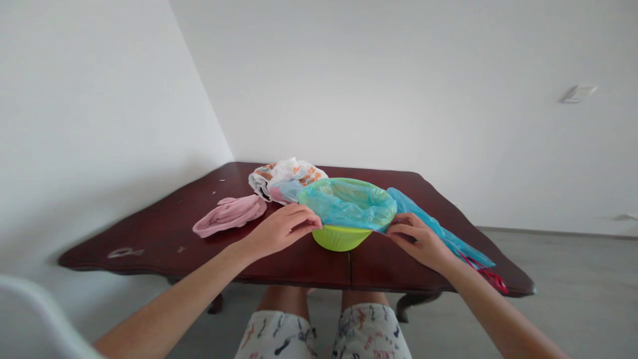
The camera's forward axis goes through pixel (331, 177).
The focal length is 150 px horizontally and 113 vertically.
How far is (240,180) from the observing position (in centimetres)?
106.5

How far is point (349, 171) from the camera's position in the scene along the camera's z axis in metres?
1.196

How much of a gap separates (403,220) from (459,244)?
0.336 metres

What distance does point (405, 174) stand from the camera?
1081 millimetres

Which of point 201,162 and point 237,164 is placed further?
point 237,164

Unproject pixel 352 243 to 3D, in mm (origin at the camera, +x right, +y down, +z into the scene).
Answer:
(64, 272, 479)

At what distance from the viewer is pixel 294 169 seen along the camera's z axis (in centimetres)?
65.6

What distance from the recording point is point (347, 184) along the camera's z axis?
1.581ft

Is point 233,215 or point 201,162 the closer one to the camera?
point 233,215

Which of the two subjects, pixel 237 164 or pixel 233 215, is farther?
pixel 237 164

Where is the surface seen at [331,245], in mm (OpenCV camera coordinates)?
(-3, 275, 469)

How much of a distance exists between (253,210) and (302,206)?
1.131 ft

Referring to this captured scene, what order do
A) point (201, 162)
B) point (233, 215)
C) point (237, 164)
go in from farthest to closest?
point (237, 164), point (201, 162), point (233, 215)

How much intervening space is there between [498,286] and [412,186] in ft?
2.070

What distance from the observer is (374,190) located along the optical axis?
0.449 metres

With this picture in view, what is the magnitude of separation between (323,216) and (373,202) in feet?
0.568

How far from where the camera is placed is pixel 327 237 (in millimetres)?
470

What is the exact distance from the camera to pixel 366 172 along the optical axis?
1.145 metres

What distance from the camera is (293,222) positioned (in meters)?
0.291

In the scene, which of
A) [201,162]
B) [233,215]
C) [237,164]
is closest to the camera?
[233,215]

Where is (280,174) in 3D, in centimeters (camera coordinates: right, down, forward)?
(-22.1, -1.4, 66.0)

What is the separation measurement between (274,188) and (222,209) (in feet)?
0.655

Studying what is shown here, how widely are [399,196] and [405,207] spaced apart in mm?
80
